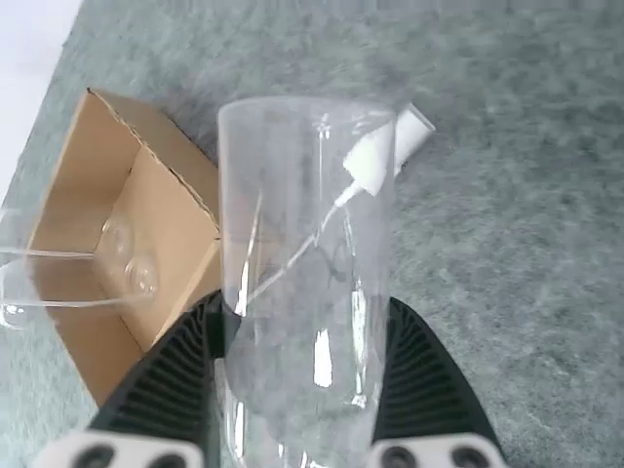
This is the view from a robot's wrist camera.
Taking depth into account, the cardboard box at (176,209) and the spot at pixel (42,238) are 100 mm apart.
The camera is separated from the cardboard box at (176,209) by 318 mm.
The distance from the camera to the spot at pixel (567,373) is 182 mm.
